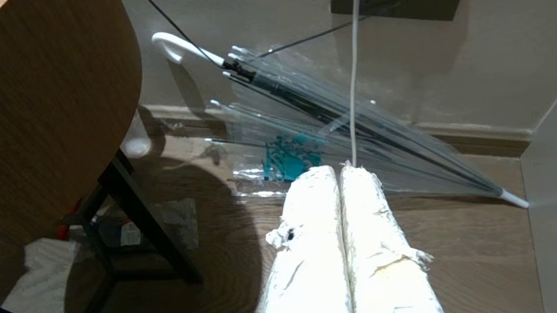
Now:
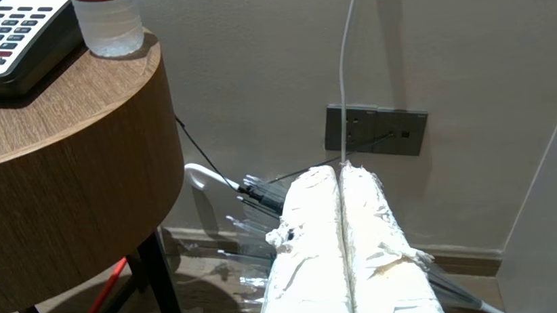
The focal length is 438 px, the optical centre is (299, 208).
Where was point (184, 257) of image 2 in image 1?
[169, 137]
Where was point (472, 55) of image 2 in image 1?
out of view
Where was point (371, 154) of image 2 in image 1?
[391, 18]
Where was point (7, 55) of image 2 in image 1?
out of view
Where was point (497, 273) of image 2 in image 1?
[522, 154]
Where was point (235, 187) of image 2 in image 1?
[218, 62]
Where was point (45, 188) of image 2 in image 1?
out of view
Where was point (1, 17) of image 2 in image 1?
out of view
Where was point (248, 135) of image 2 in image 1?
out of view
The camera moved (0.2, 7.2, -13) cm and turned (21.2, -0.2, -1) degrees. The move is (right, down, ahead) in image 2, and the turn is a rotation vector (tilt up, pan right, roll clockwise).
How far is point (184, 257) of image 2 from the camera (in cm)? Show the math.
Match in image 1: (169, 137)
Lens distortion: small
Corrected for the turn = (169, 137) rotated by (-21.2, 0.2, 1) degrees = (169, 299)
Shift in y = 299 - 257 = 42 px
Pixels from centre = 299 - 208 = 91 px
Depth = (focal length * move down - pixels from centre * move ahead) / shift = (438 * 7.2 - 91 * (-13)) / 42 = (3153.6 - (-1183)) / 42 = 4336.6 / 42 = 103.3 cm
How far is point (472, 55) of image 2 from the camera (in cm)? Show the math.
Match in image 1: out of view, so can't triangulate
Depth ~ 64.7 cm
